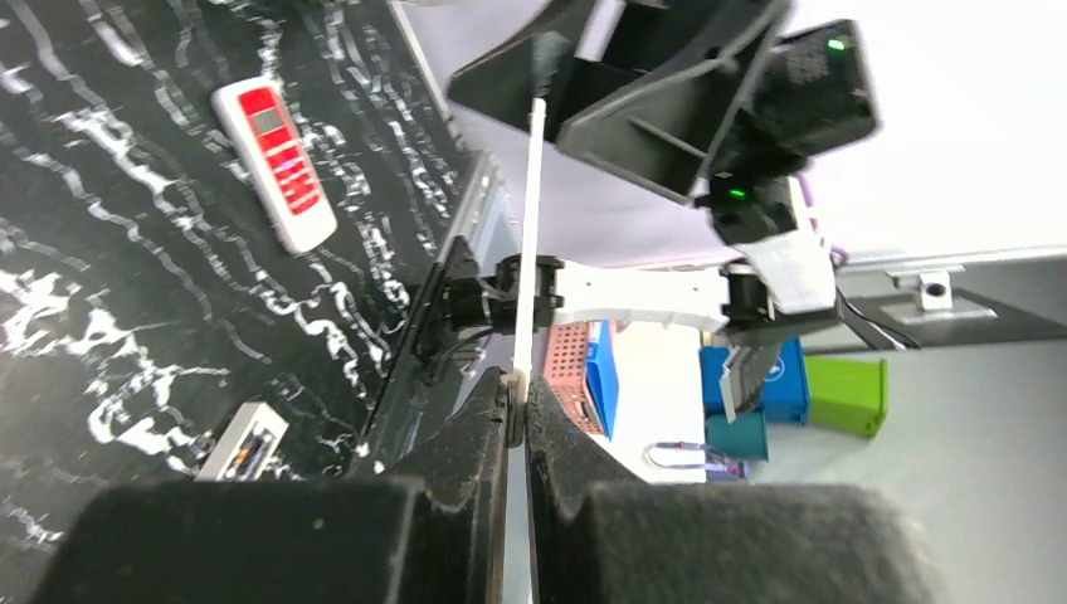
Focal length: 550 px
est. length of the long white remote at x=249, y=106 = 13.3cm.
